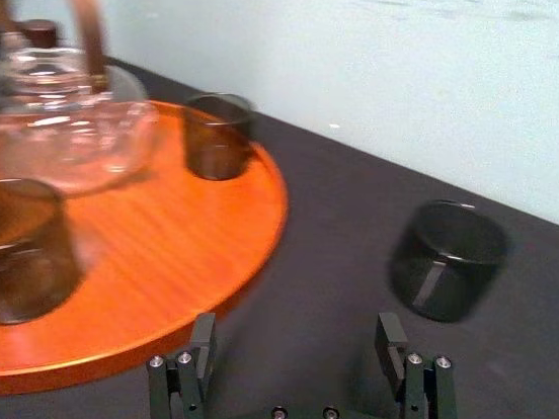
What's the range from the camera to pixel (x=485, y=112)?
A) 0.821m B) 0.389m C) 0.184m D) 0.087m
B
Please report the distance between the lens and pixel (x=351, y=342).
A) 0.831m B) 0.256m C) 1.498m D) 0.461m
B
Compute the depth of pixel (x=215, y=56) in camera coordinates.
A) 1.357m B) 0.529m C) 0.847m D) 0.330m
B
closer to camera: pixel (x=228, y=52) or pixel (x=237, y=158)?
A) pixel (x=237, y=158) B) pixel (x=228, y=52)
A
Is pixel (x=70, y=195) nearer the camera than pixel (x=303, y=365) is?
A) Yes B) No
B
